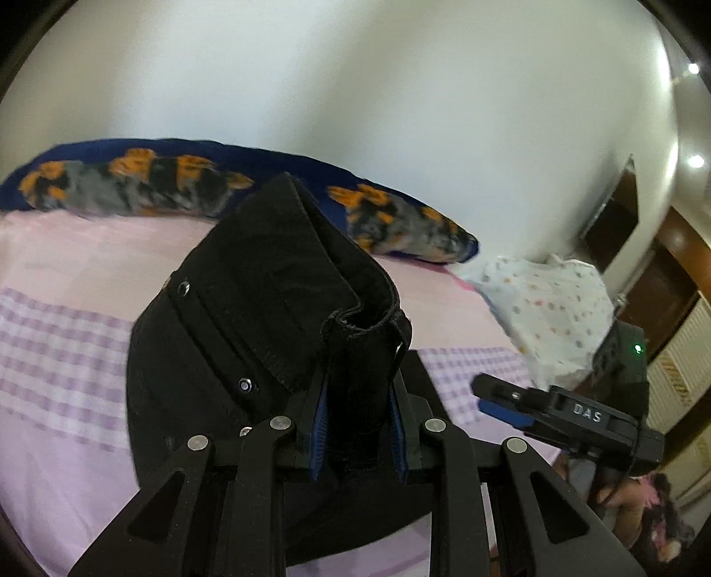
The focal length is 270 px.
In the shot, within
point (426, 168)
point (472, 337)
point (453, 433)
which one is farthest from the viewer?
point (426, 168)

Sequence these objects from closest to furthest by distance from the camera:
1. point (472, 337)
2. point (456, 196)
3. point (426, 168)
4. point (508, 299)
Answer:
1. point (472, 337)
2. point (426, 168)
3. point (456, 196)
4. point (508, 299)

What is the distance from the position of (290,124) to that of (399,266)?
373mm

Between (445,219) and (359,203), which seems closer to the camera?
(359,203)

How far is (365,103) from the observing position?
0.443m

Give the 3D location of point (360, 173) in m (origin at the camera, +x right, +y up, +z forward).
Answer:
(0.010, 0.279, 0.559)

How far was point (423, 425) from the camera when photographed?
0.251 ft

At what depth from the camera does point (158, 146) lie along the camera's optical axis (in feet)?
0.937

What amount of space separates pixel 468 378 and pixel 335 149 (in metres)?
0.501

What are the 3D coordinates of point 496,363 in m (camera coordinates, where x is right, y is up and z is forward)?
(0.285, -0.130, 0.491)

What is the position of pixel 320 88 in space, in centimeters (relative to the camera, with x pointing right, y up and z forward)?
(-6.6, 39.5, 39.8)

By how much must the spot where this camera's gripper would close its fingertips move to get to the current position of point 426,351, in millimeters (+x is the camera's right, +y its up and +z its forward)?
(109, -46, 278)

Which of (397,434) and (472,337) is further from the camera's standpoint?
(472,337)

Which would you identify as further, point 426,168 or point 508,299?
point 508,299

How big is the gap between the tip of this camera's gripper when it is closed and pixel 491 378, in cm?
11.8

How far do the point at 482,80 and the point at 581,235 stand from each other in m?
1.036

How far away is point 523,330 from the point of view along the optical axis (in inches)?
29.88

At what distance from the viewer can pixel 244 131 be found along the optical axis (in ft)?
1.358

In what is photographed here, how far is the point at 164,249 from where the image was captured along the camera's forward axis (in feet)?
0.981

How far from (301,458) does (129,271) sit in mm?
323

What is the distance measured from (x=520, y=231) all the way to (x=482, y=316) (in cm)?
48.3

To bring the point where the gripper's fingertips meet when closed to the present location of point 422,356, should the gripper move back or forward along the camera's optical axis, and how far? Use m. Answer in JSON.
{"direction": "forward", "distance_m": 0.266}

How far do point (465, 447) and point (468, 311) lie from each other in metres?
0.596

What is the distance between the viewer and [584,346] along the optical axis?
76.8 cm

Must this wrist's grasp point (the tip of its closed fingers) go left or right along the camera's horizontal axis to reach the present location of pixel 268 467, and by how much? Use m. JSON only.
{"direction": "left", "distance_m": 0.022}

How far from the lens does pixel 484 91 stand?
462mm

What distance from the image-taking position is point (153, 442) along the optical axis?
5.03 inches
